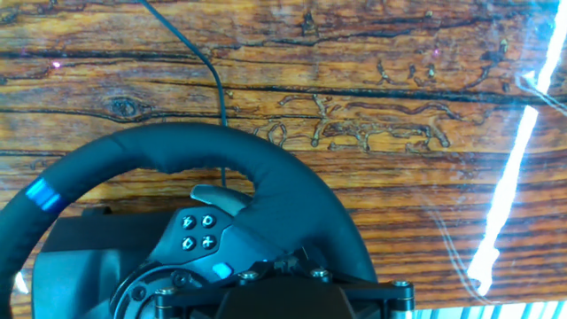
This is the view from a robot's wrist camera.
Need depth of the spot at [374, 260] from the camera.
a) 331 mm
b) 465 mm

b

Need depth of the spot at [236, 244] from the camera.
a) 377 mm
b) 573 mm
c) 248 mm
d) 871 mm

c

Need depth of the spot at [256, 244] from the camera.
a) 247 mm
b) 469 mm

a

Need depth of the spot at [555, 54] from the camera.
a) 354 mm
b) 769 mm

a

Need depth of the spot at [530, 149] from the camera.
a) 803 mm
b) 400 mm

b

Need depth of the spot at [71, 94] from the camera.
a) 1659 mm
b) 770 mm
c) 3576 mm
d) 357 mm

d

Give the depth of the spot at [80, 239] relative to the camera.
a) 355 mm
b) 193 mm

a

